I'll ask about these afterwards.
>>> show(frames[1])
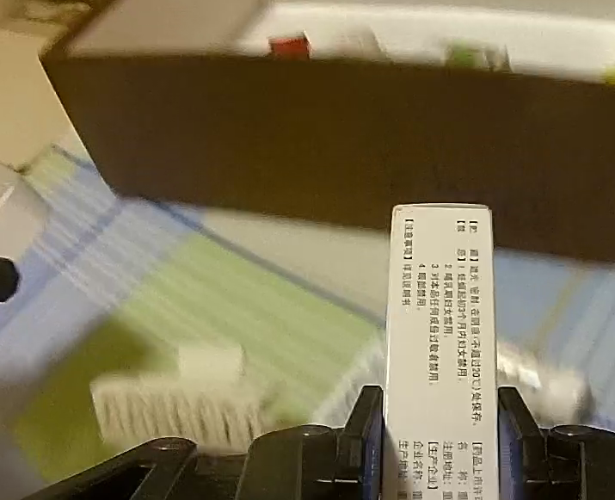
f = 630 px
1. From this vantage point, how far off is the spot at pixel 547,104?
Its depth is about 24.6 cm.
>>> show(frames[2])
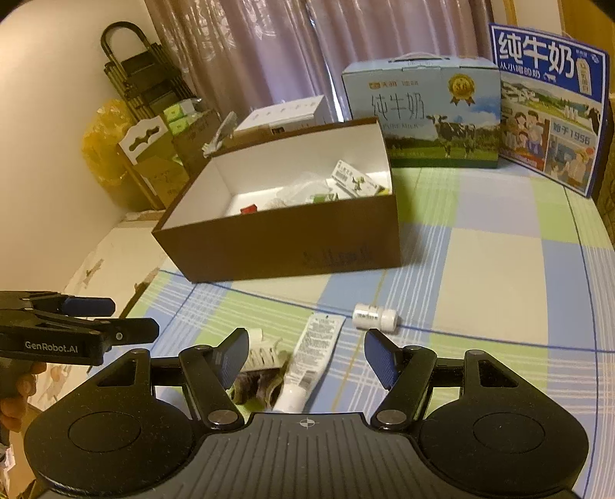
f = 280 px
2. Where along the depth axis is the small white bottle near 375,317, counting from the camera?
Somewhere near 30.5 cm.
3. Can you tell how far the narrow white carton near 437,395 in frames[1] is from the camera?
Roughly 12.4 cm.
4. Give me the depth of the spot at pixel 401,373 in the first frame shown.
It's roughly 12.8 cm from the lens.
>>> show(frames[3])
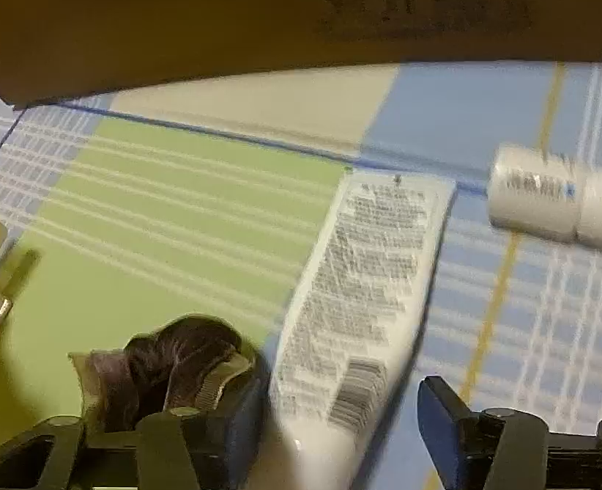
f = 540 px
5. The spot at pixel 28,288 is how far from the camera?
Approximately 23.2 cm.
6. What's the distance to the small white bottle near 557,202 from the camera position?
Around 16.8 cm.
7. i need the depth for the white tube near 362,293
Approximately 18.5 cm.
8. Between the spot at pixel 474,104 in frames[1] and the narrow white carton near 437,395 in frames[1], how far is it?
About 17.1 cm.
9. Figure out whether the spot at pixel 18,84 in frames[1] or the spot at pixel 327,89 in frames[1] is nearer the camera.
It looks like the spot at pixel 327,89 in frames[1] is nearer.
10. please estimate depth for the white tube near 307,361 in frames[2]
30.4 cm, roughly.
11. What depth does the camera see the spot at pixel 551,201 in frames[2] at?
35.2 cm, roughly.
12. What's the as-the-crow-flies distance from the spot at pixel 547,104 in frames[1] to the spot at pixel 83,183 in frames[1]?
They're about 34.9 cm apart.
